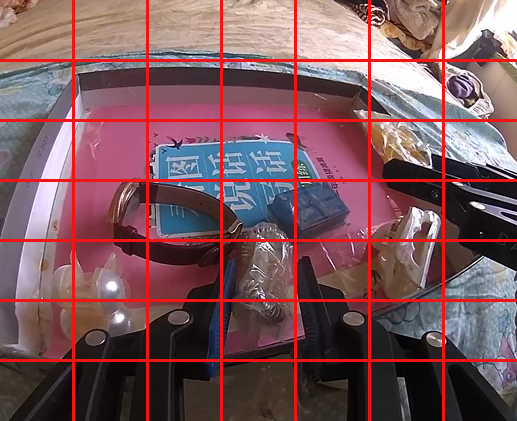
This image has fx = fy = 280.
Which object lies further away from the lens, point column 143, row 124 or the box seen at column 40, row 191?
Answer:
Point column 143, row 124
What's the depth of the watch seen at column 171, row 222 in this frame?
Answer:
~161 mm
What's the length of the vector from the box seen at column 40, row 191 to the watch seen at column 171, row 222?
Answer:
~90 mm
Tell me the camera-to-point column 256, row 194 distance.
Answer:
~188 mm
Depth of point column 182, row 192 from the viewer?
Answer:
~160 mm
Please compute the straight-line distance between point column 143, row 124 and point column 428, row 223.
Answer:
~237 mm
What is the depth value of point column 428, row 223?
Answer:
~176 mm
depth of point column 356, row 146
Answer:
~258 mm
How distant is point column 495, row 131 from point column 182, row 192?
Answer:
~638 mm
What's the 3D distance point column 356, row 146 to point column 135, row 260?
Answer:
~222 mm
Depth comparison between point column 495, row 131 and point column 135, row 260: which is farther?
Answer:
Point column 495, row 131
